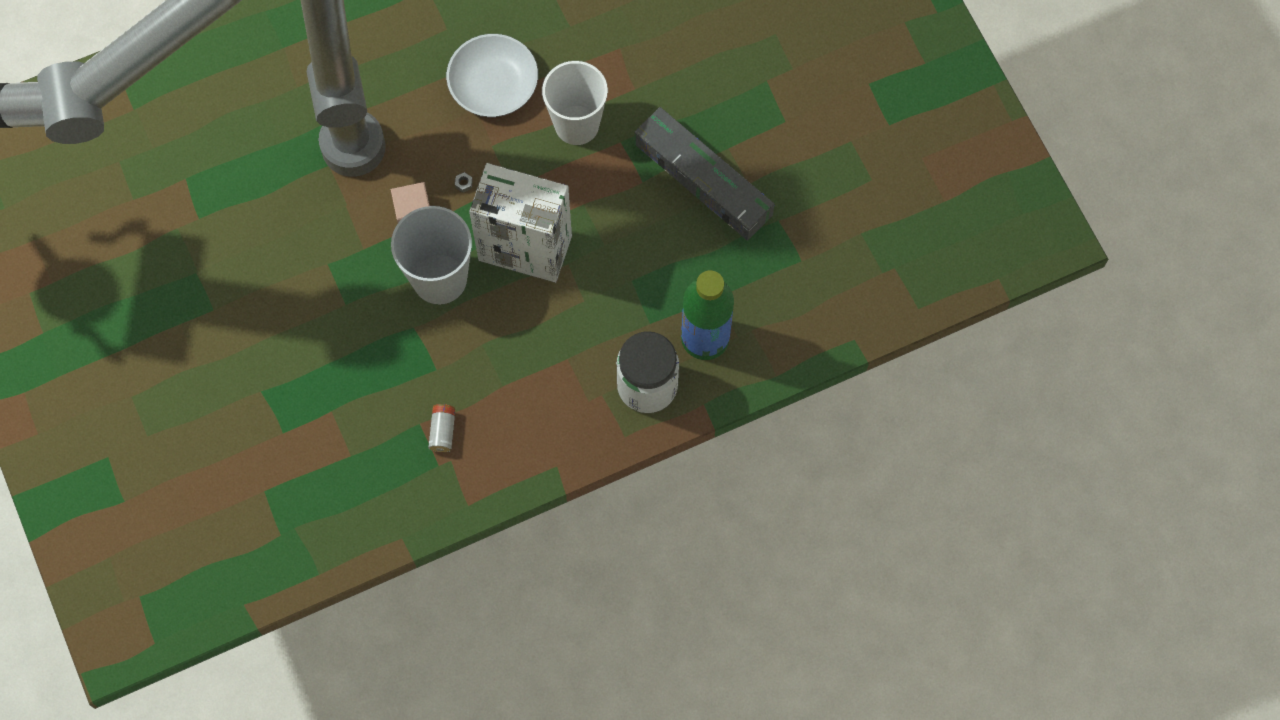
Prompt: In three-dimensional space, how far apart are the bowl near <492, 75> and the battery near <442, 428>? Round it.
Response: 0.5 metres.

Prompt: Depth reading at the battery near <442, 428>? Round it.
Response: 2.5 metres.

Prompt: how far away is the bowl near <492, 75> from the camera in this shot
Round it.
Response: 2.6 metres.

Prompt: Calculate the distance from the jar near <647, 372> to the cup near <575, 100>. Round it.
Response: 0.4 metres.

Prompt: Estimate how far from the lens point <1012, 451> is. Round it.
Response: 3.3 metres.

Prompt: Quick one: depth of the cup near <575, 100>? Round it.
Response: 2.6 metres.

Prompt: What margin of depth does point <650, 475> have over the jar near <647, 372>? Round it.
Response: 0.9 metres.

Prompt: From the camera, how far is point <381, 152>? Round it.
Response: 2.6 metres.

